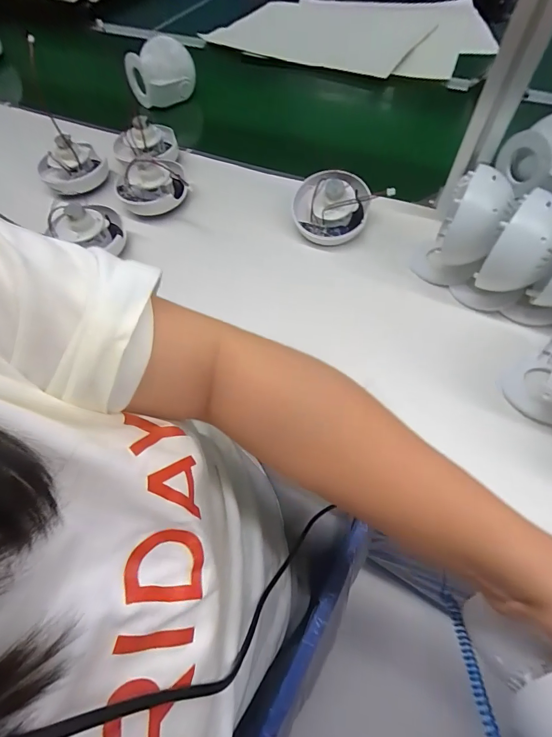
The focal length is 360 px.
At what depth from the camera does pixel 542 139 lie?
1.605 ft

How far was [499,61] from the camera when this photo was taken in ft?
1.21

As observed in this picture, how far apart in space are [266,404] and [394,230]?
424 millimetres

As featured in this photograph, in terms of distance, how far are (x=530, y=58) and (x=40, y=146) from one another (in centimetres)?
92.0

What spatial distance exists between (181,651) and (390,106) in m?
1.07

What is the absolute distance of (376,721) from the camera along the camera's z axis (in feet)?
1.96

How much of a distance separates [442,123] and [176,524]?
3.409 feet

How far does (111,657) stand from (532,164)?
730 mm

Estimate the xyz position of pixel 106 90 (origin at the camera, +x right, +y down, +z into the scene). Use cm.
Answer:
(-41.3, -67.6, 87.3)

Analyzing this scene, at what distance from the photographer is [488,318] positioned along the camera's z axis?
1.443ft

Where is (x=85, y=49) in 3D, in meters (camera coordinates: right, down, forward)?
(-0.485, -0.810, 0.912)

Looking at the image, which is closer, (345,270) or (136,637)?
(136,637)

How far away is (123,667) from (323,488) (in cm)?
12.9

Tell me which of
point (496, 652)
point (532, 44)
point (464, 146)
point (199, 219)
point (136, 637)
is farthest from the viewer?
point (199, 219)

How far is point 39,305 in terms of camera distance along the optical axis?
0.539ft

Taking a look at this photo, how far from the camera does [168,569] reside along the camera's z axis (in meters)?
0.18

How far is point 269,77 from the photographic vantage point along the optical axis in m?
0.90

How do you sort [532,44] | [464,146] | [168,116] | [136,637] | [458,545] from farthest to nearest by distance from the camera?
[168,116], [464,146], [532,44], [458,545], [136,637]

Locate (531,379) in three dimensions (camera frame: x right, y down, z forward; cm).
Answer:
(28.2, 1.2, 39.7)

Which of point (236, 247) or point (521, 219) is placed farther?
point (236, 247)

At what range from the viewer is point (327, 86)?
0.87 m

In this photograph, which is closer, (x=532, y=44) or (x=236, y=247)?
(x=532, y=44)

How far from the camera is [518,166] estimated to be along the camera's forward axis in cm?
54.7
